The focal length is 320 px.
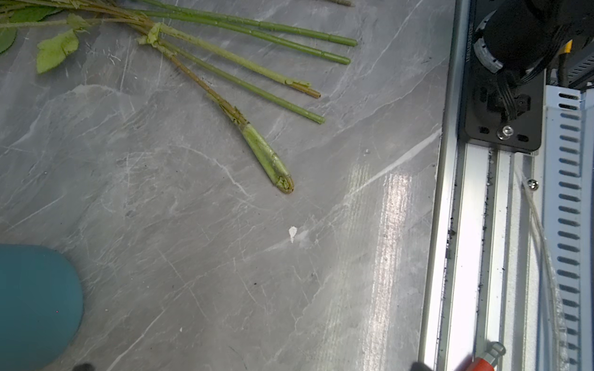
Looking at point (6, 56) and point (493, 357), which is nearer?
point (493, 357)

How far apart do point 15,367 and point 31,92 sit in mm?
256

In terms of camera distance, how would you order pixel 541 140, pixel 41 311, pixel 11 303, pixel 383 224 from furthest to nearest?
pixel 541 140
pixel 383 224
pixel 41 311
pixel 11 303

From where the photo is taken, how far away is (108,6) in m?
0.323

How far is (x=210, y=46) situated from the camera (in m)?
0.324

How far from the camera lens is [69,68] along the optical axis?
319 mm

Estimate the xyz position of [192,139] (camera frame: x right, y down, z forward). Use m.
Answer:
(-0.107, -0.043, 0.310)

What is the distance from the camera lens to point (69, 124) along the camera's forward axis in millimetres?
302

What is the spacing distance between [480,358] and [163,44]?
15.70 inches

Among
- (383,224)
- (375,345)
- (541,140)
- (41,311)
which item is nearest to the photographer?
(41,311)

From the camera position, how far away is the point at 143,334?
26.0cm

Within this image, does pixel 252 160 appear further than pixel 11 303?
Yes

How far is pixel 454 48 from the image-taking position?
1.195 feet

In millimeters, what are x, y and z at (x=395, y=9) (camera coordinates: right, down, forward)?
(102, -176, 370)

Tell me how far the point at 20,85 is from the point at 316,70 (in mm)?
317

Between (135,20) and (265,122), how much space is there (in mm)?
167

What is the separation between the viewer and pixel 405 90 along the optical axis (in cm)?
34.5

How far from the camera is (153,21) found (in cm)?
34.4

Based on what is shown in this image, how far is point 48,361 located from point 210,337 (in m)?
0.135

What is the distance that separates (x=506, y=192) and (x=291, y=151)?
0.666 ft

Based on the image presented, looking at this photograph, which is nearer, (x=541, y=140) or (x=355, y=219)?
(x=355, y=219)

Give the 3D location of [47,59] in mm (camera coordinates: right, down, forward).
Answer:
(-245, -116, 286)

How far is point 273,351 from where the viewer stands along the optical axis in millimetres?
268
